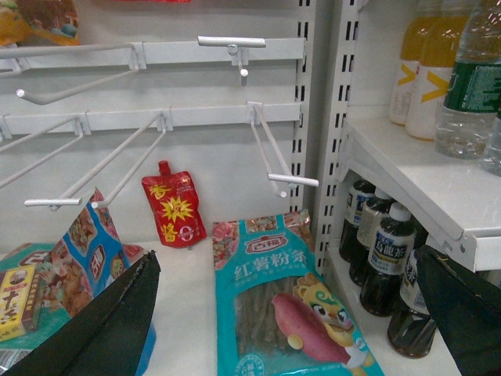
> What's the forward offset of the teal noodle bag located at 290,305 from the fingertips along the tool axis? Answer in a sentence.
The gripper's remaining advance to be level with the teal noodle bag located at 290,305 is 8.9 inches.
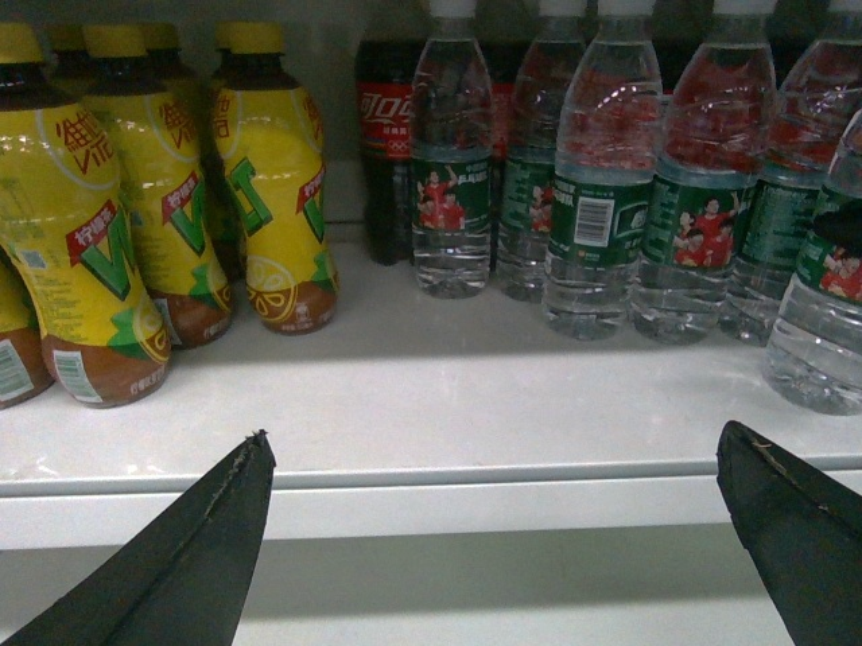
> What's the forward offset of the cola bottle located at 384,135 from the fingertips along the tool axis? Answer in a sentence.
The gripper's remaining advance to be level with the cola bottle located at 384,135 is 15.1 inches.
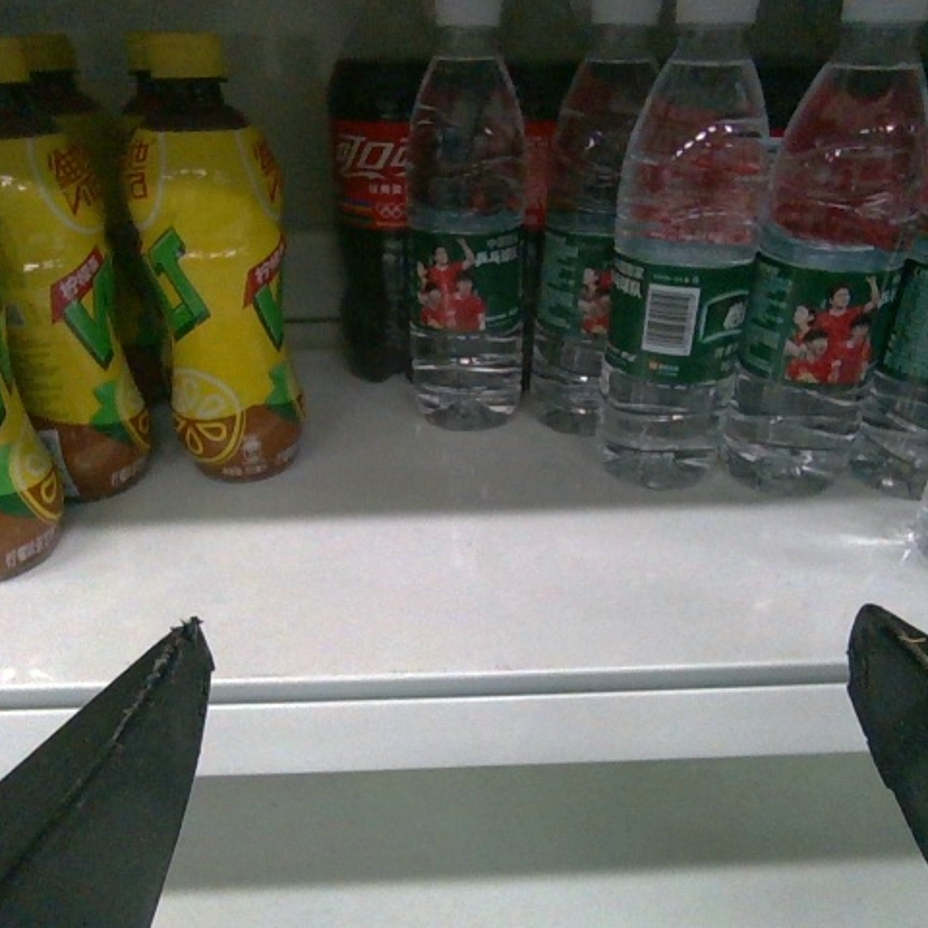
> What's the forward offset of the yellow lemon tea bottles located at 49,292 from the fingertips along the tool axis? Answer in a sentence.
The gripper's remaining advance to be level with the yellow lemon tea bottles located at 49,292 is 9.7 inches.
